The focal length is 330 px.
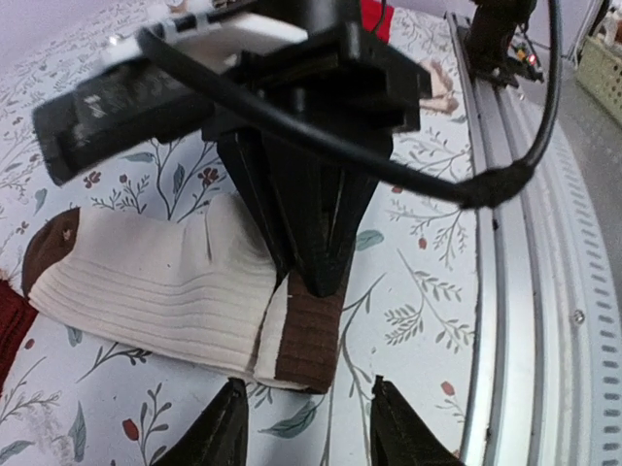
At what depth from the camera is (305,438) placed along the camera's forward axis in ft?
0.42

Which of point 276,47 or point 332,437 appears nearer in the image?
point 276,47

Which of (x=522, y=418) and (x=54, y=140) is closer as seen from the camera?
(x=54, y=140)

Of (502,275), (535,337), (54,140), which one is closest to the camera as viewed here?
(54,140)

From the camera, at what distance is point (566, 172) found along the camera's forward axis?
0.807 ft

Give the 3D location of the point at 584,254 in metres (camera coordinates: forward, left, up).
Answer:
(0.191, -0.210, -0.020)

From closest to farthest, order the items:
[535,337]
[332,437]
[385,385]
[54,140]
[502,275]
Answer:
[54,140], [385,385], [332,437], [535,337], [502,275]

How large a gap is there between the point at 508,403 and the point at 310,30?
20.0 cm

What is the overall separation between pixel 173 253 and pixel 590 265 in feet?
0.95

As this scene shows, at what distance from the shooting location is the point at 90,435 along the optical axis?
0.12 m

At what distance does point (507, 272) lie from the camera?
0.18 m

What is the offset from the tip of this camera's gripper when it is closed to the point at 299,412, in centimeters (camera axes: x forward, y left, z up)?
(4.2, 0.4, -3.2)

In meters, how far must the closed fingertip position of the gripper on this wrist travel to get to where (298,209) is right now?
0.07

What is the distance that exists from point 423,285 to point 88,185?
0.786ft

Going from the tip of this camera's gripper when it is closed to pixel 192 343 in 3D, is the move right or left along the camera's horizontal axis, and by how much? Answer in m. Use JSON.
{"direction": "left", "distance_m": 0.055}

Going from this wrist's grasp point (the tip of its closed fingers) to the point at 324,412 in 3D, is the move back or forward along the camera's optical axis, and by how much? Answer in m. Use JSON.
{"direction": "forward", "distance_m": 0.042}

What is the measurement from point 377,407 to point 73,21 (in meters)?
0.82

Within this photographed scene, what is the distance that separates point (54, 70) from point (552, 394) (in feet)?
2.05

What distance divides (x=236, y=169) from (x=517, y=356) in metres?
0.18

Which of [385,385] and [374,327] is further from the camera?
[374,327]

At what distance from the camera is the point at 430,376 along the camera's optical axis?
14.6 cm

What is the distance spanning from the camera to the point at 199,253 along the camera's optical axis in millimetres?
170

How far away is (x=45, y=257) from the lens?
0.509 ft

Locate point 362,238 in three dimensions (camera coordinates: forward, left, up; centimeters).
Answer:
(19.4, -3.2, -0.6)

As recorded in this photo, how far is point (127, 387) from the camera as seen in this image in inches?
5.28

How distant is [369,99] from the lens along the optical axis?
110mm

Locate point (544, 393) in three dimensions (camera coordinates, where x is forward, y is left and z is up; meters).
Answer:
(0.136, -0.132, -0.092)
